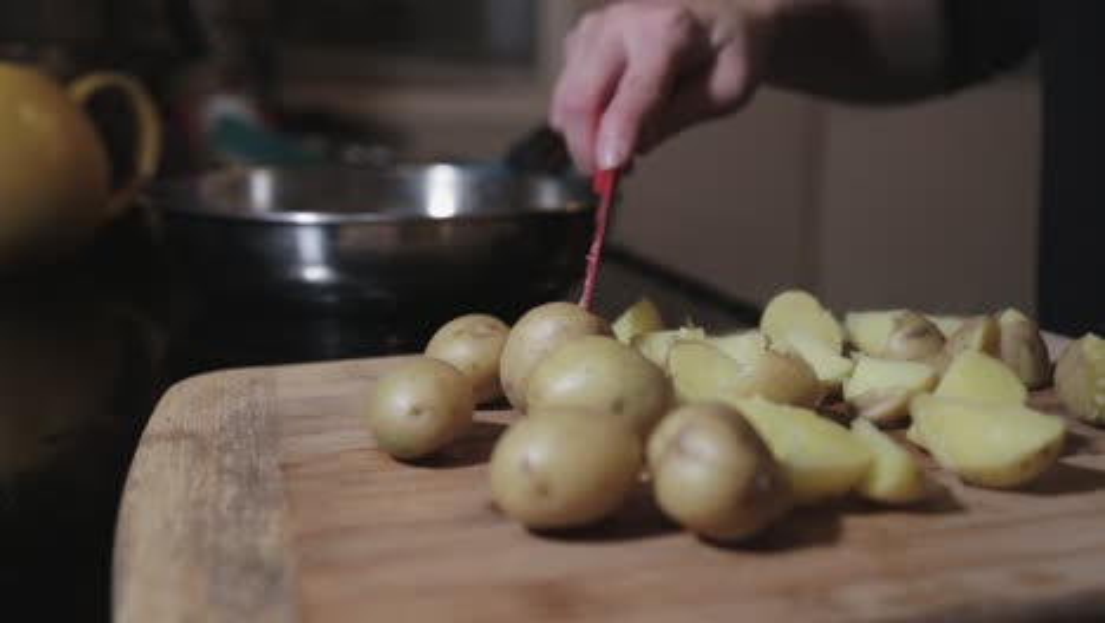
Estimate how far from the lens the whole potato at (x=565, y=468) is.
Answer:
24 inches
Work out how long the potato at (x=988, y=440) is.
Answer:
2 inches
Can the hand, opened 0.8 inches, get around the whole potato at (x=565, y=468)? Write 1 for yes and 0 for no.
Answer:
0
Looking at this photo, what's the depth of the potato at (x=988, y=440)?
Answer:
26 inches
